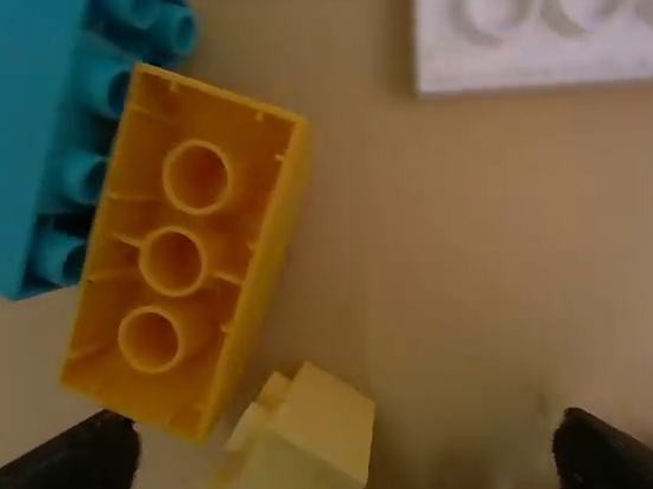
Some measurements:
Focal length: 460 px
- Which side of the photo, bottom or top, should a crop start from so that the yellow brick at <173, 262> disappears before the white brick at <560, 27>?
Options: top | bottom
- bottom
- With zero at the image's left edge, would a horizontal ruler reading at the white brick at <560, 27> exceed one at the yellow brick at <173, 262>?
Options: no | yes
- yes
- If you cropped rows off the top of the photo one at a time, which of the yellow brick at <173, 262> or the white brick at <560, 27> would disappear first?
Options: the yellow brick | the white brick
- the white brick
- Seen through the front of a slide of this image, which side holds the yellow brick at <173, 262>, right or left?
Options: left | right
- left
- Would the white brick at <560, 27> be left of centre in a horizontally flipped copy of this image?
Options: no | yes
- yes
